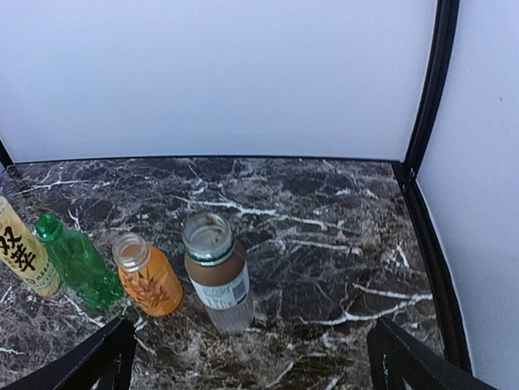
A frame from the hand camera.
Which way to the green cap from the tool tip, left or right? Left.
How far is the orange bottle beyond where the jaws currently end, along the gripper axis? 0.148 metres.
gripper axis vs the white label: inside 0.04 metres? No.
Figure out whether the orange bottle lies left or right of the hand. Left.
